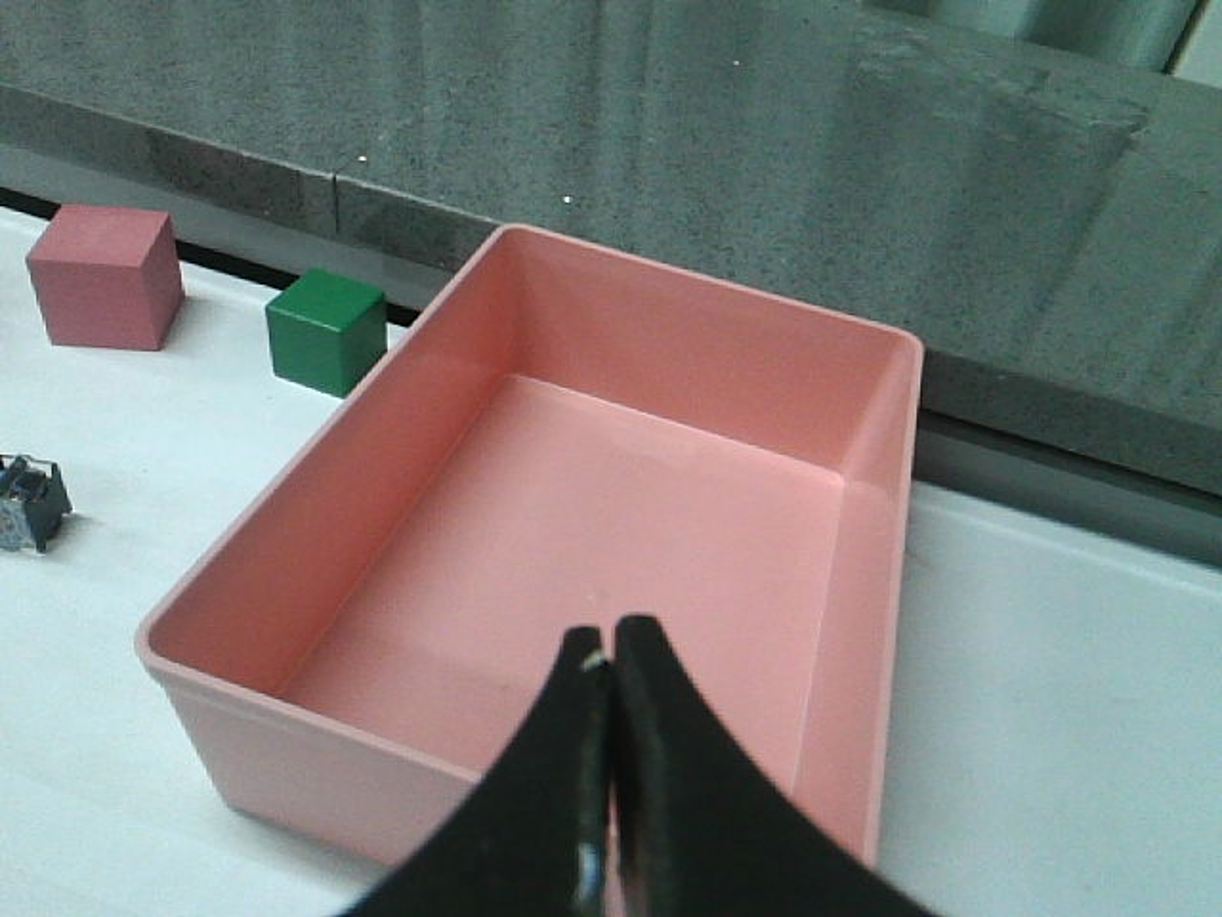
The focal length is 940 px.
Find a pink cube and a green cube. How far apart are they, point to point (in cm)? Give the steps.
Pink cube: pixel (104, 262), depth ≈ 52.0 cm
Green cube: pixel (329, 319), depth ≈ 52.6 cm
Difference in the image plane ≈ 12.4 cm
Depth difference = 52.6 - 52.0 = 0.6 cm
Straight-line distance = √(difference in the image plane² + depth difference²) = √(12.4² + 0.6²) = 12.4 cm
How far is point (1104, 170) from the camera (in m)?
0.739
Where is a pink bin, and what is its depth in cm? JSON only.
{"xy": [604, 434], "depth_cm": 55.1}
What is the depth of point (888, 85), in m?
0.818
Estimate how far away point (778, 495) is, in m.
0.533
